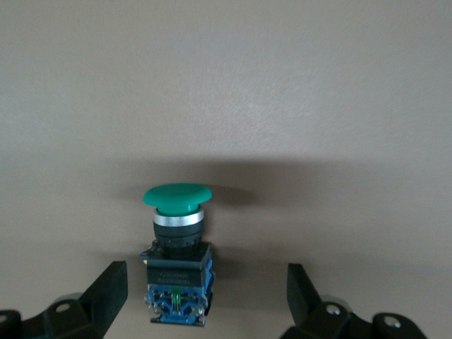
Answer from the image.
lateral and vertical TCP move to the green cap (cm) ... 2 to the left and 5 up
